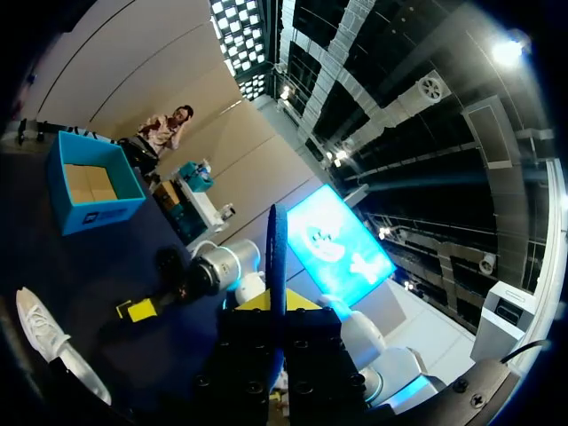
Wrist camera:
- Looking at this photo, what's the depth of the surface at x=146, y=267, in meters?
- 0.56 meters
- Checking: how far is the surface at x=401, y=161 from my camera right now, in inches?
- 152 inches
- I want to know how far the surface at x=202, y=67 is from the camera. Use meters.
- 1.53 meters
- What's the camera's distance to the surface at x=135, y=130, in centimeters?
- 159 centimeters
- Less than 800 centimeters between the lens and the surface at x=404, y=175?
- yes
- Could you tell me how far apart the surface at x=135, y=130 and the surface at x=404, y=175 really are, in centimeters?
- 556 centimeters
